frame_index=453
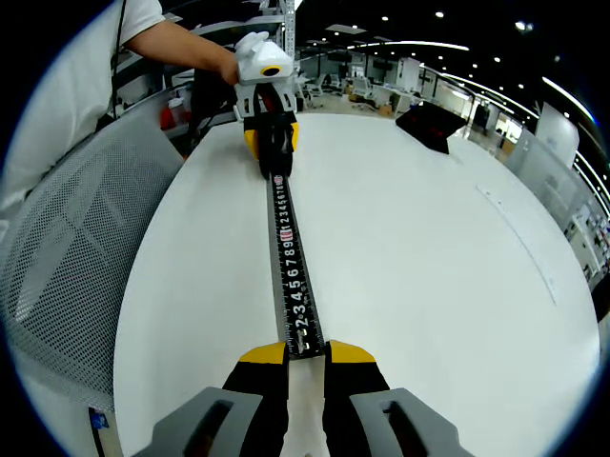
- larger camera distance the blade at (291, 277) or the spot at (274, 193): The spot at (274, 193)
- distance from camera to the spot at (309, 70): 3980 millimetres
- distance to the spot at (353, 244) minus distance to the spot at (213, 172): -94 millimetres
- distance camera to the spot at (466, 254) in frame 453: 186 millimetres
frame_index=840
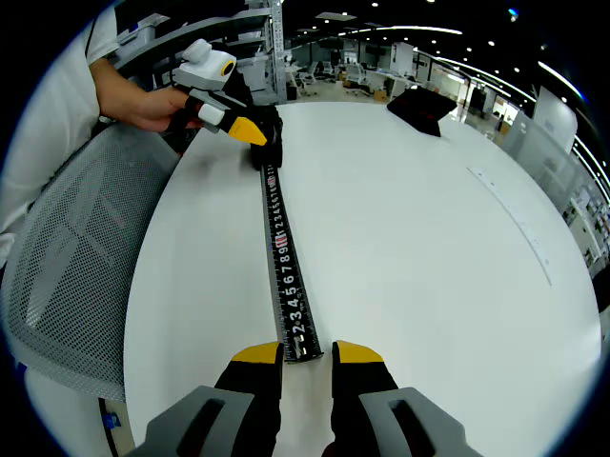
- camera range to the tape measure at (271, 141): 243 millimetres
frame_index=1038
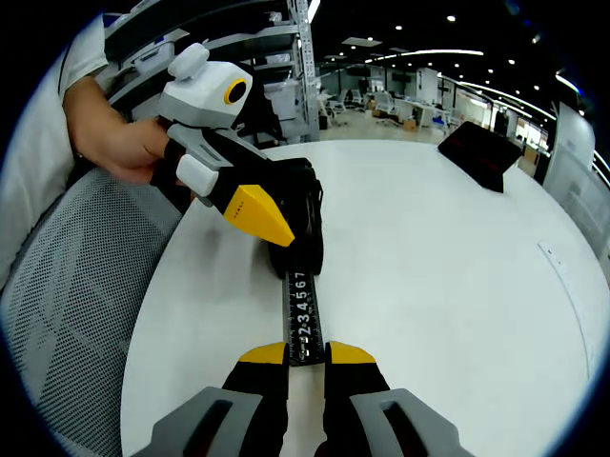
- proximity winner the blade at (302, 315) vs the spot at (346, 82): The blade at (302, 315)
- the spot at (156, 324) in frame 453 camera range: 127 millimetres
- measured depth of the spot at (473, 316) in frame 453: 137 millimetres
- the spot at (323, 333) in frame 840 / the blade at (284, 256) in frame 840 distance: 71 millimetres
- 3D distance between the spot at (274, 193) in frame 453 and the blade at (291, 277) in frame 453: 111 millimetres
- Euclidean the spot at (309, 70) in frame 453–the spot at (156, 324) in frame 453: 6034 millimetres
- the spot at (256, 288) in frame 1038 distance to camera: 172 millimetres
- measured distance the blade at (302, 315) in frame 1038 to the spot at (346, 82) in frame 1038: 5991 millimetres
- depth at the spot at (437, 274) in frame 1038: 163 millimetres
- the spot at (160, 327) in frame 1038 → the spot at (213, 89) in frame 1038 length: 212 millimetres
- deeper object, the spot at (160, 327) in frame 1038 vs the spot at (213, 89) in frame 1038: The spot at (160, 327) in frame 1038
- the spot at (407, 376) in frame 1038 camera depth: 105 millimetres
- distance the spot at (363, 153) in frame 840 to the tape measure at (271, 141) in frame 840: 152 millimetres
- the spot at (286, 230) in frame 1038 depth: 143 millimetres
